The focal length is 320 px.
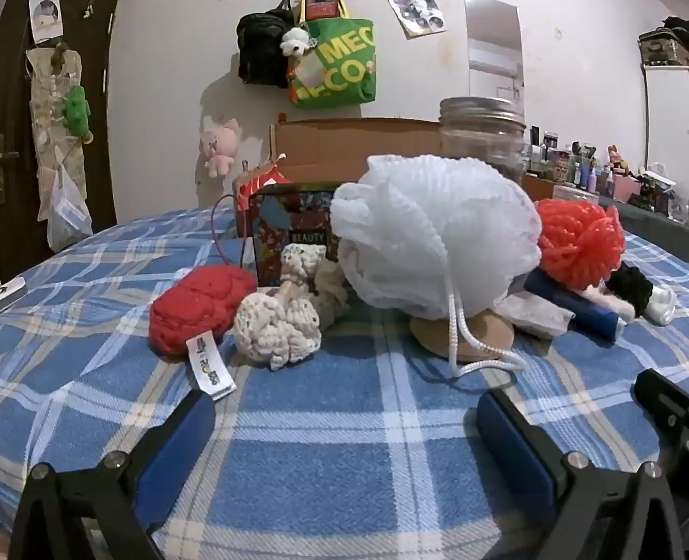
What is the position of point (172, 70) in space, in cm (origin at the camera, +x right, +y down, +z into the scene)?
(-79.5, -99.9, 108.2)

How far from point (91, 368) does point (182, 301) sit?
65mm

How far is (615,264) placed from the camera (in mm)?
132

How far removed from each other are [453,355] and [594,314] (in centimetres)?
10.5

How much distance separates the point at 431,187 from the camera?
11.5cm

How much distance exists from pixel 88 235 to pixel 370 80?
4.084 ft

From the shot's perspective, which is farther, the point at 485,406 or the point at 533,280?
the point at 533,280

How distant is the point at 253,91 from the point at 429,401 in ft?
4.69

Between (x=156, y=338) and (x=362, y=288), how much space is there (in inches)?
3.89

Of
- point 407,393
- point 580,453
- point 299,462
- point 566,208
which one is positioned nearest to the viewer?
point 580,453

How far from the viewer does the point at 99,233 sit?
432mm

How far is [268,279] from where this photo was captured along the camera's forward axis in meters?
0.20

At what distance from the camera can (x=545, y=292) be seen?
16.7 cm

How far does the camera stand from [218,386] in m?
0.11

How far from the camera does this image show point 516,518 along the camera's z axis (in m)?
0.06

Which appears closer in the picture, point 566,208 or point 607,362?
point 607,362

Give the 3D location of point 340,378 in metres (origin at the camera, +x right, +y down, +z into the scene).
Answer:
(-0.002, 0.040, 0.126)

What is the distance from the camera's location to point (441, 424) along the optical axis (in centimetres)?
10.1

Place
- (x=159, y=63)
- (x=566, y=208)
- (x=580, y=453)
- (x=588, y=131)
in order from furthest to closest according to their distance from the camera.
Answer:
(x=588, y=131) > (x=159, y=63) > (x=566, y=208) > (x=580, y=453)

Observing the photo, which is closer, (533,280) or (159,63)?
(533,280)

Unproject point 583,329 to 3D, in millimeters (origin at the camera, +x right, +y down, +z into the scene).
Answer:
(147, 28, 153)

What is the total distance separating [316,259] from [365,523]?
133mm

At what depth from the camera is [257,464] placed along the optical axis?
8.5cm
